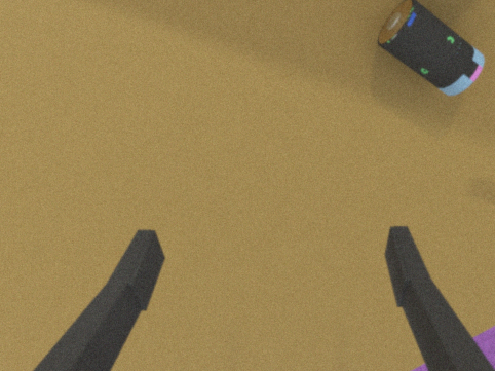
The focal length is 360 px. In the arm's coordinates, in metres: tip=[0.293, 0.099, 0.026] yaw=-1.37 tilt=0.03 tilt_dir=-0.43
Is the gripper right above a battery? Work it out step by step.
Battery: pixel (430, 47)
Spot straight below the gripper: (279, 106)
Offset right in the image ≈ 0.076 m
Offset up in the image ≈ 0.041 m
Image right, in the arm's axes = (cos(yaw), sin(yaw)) = (cos(-1.37), sin(-1.37)) = (0.199, -0.980)
Image up, in the arm's axes = (-sin(yaw), cos(yaw)) = (0.980, 0.199)
Move = offset right × image right + offset up × image up = 0.076 × (0.199, -0.980) + 0.041 × (0.980, 0.199) = (0.055, -0.066) m
Goal = tip + move = (0.293, 0.099) + (0.055, -0.066) = (0.348, 0.033) m
Distance to move = √(0.055² + (-0.066)²) = 0.086 m
Lined up (within 0.02 m)? 0.086 ≥ 0.02, so no
